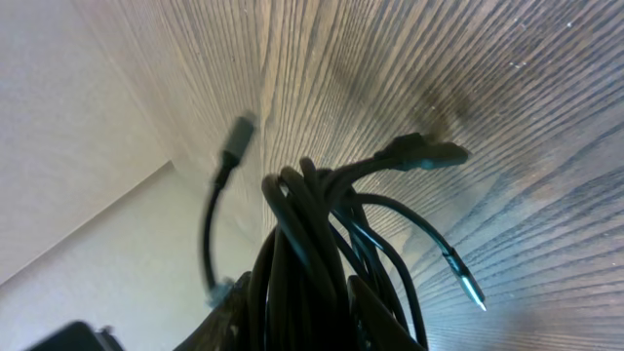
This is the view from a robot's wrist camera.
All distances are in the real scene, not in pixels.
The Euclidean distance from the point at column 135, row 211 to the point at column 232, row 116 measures 753mm.
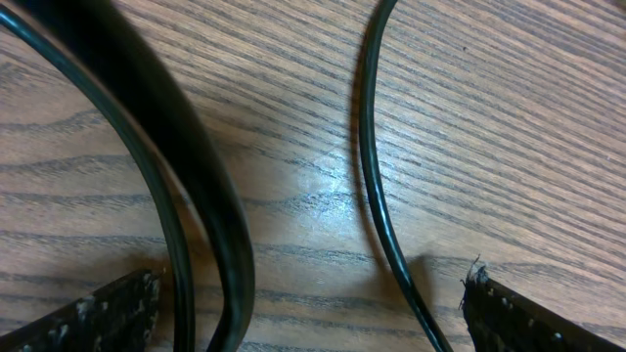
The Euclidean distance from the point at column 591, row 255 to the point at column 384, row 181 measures 90mm.
